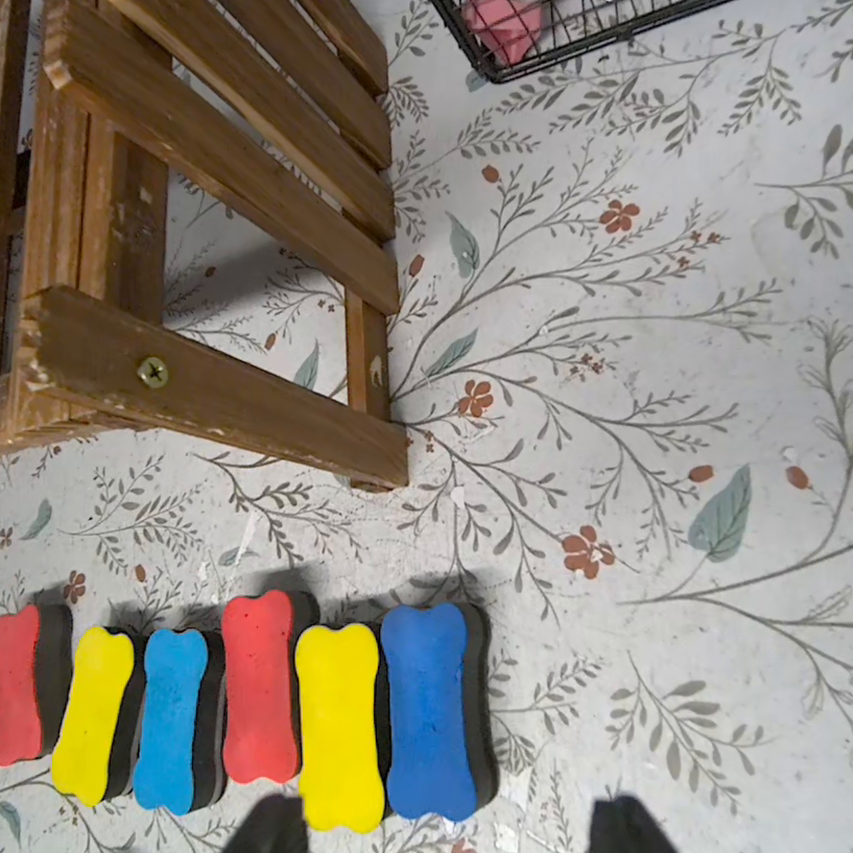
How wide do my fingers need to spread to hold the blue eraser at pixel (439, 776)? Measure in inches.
1.4 in.

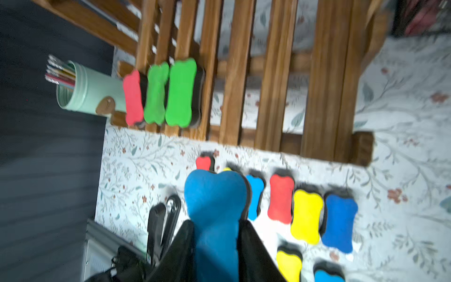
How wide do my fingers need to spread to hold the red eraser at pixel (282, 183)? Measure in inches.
1.3 in.

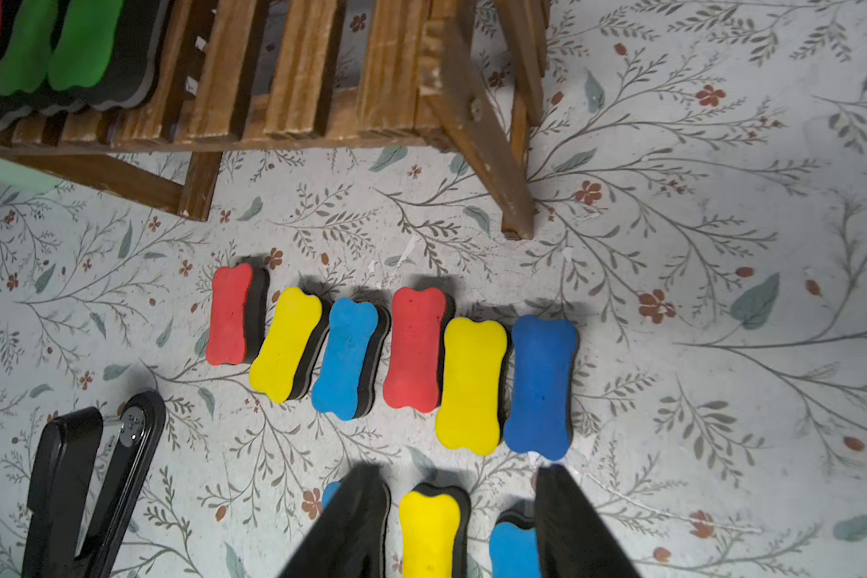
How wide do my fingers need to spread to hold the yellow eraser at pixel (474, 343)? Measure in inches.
1.3 in.

